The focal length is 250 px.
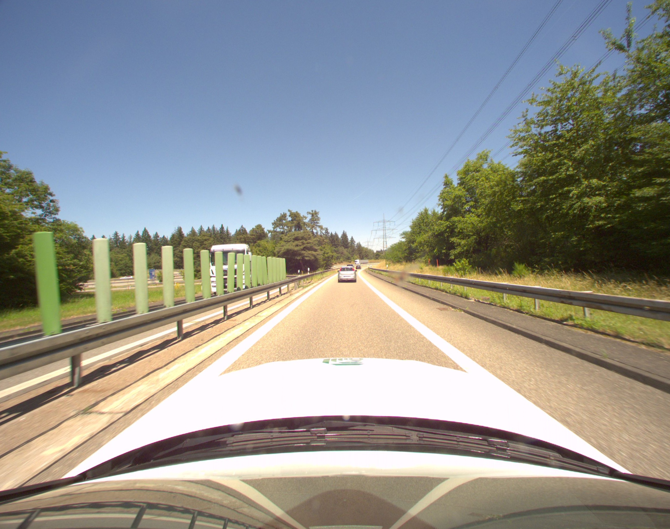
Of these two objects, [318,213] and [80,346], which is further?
[318,213]

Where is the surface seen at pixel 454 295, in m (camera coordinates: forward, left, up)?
(10.67, -4.89, -1.35)

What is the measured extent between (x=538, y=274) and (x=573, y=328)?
34.4 ft

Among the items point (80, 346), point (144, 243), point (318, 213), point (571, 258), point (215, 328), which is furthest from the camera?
point (318, 213)

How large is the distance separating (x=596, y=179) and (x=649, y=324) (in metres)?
9.62

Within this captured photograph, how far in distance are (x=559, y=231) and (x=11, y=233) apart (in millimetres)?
36325

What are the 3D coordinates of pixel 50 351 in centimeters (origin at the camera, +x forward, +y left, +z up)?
(288, 332, -101)

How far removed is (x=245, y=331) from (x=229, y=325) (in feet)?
3.23

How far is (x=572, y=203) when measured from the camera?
39.6ft

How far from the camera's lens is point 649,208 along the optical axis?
26.8 ft

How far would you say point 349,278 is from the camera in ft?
69.4

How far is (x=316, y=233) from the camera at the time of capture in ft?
214

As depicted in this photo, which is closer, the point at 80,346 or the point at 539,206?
the point at 80,346

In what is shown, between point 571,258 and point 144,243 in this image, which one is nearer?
point 144,243

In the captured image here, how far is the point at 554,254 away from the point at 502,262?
6.46m

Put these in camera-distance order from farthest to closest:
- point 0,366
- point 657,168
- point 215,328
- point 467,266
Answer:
point 467,266
point 657,168
point 215,328
point 0,366

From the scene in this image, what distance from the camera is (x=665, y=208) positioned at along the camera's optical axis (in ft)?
28.4

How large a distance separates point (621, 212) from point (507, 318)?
8.63 metres

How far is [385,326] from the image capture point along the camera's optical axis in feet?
20.3

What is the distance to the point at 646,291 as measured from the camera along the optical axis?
8001mm

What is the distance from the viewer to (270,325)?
641cm

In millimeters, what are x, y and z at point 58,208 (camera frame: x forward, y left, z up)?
(24591, 27598, 5286)

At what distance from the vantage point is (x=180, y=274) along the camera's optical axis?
5360 millimetres
